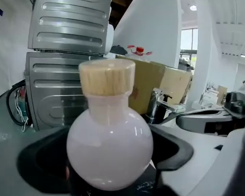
Where along the depth axis is the point at x=98, y=35, counting from the camera? 0.44 metres
Straight-line distance, the point at x=184, y=23 to the point at x=148, y=63? 6.09 metres
What's the depth of the point at x=172, y=31 in this frame? 0.81 metres
Is the point at x=155, y=71 more than 0.29 metres from where the picture was taken? yes
Is the point at x=167, y=104 at less than 0.3 metres from the camera? no
What is the distance between the camera and the point at x=184, y=23? 3.64 metres
